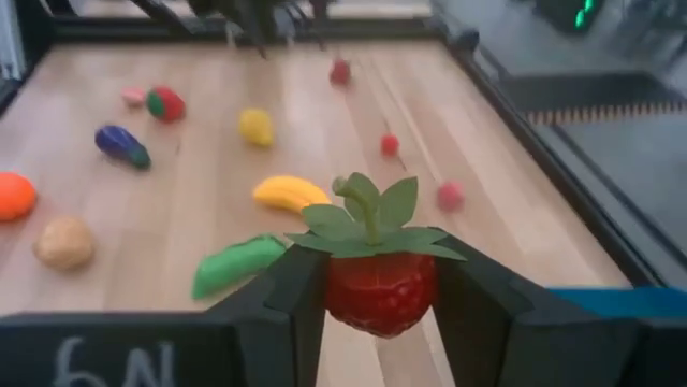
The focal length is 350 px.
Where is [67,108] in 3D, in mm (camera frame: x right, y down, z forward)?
(-385, -116, 483)

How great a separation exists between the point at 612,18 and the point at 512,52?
113.5 cm

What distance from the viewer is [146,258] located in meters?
0.34

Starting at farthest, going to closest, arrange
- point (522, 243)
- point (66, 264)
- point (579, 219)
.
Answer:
point (579, 219) > point (522, 243) > point (66, 264)

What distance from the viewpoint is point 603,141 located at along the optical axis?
1.96 meters

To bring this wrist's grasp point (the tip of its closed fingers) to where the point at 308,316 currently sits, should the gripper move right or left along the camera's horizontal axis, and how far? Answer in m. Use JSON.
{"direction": "left", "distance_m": 0.017}

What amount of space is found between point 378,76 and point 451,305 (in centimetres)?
57.7

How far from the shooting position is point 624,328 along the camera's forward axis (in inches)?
1.58

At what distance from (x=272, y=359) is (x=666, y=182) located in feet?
7.87

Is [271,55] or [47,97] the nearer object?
[47,97]

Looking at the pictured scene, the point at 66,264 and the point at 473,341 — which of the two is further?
the point at 66,264

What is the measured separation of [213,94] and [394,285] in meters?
0.53

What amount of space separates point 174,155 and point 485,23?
3.23 meters

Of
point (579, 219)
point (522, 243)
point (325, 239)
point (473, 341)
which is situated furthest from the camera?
point (579, 219)

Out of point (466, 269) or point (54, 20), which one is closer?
point (466, 269)

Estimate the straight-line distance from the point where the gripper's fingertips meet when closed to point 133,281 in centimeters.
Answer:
30.6

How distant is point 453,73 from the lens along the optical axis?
25.39 inches

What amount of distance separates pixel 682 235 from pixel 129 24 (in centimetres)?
213.9

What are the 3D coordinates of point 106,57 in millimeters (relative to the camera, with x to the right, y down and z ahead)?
(-394, -224, 579)

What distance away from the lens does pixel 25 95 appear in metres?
0.49

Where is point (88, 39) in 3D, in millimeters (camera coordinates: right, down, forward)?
(-440, -264, 598)

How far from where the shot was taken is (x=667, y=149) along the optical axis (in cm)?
195.1

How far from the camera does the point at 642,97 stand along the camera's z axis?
232.2cm

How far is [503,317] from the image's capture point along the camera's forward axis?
62mm

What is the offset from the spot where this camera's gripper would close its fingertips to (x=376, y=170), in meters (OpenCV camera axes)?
(0.034, -0.046, 0.346)

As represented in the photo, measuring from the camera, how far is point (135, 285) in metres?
0.32

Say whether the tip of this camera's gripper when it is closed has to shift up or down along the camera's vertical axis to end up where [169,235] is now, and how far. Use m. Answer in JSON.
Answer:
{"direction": "down", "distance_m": 0.028}
